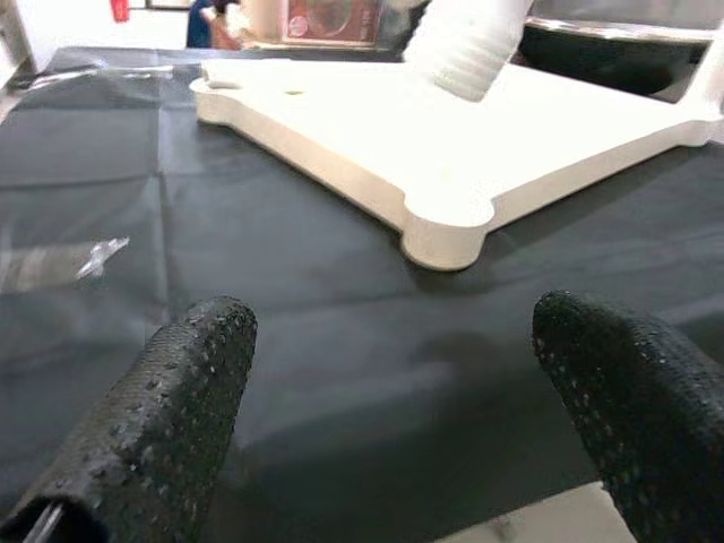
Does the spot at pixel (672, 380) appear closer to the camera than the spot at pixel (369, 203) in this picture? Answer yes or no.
Yes
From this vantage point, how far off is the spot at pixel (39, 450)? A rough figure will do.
0.17 m
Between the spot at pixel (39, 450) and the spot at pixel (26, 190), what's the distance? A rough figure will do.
0.25 m
